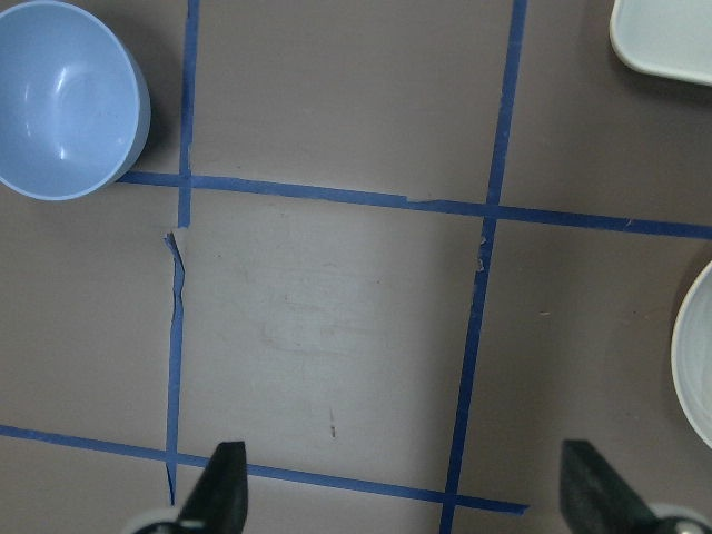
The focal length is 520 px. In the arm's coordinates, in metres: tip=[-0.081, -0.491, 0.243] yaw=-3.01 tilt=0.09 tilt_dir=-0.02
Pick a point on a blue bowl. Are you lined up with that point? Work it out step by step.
Blue bowl: pixel (75, 105)
Where the gripper would land: (405, 309)
Gap right in the picture ≈ -0.255 m
Gap up in the picture ≈ 0.167 m
Picture right, in the arm's axes = (cos(yaw), sin(yaw)) = (cos(-3.01), sin(-3.01)) = (-0.991, -0.131)
Picture up, in the arm's axes = (-sin(yaw), cos(yaw)) = (0.131, -0.991)
Move = gap right × picture right + gap up × picture up = -0.255 × (-0.991, -0.131) + 0.167 × (0.131, -0.991) = (0.275, -0.132) m
Target = tip + move = (-0.081, -0.491) + (0.275, -0.132) = (0.194, -0.623) m
Length of the move = √(0.275² + (-0.132)²) = 0.305 m
Lined up (within 0.02 m)? 0.305 ≥ 0.02, so no
